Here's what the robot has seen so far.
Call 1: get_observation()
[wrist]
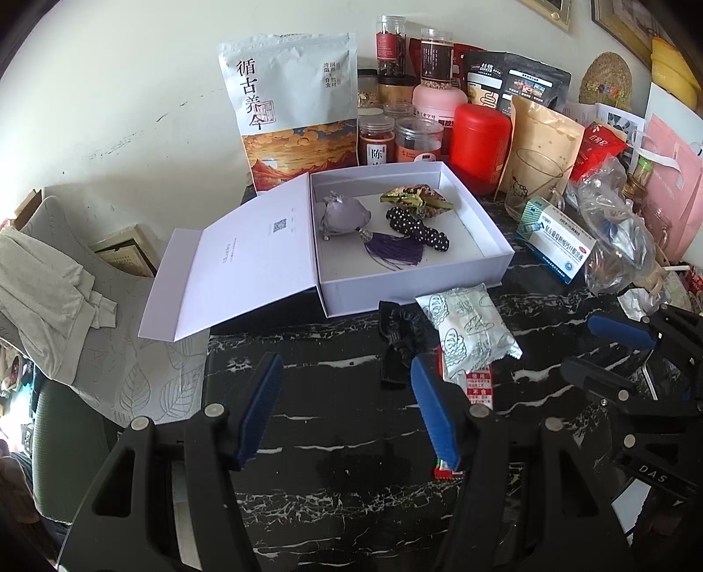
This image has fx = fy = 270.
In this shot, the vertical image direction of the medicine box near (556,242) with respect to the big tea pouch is down.
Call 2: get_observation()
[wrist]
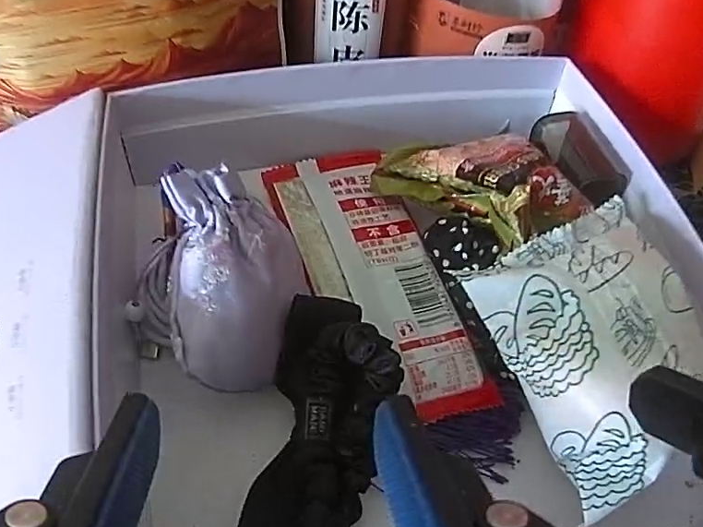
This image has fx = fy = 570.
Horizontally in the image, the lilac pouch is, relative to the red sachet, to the left.
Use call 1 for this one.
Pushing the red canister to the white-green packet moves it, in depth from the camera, closer
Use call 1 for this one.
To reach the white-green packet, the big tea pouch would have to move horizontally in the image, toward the right.
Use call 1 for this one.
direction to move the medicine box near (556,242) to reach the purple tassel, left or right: left
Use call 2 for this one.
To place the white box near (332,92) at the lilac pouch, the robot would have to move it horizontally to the left in the image.
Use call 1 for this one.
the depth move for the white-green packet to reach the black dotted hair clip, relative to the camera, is farther
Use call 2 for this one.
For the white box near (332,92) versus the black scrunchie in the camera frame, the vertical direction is up.
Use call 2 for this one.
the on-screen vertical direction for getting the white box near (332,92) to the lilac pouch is down
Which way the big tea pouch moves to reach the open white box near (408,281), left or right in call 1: right.
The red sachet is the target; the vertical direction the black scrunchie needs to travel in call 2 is up.
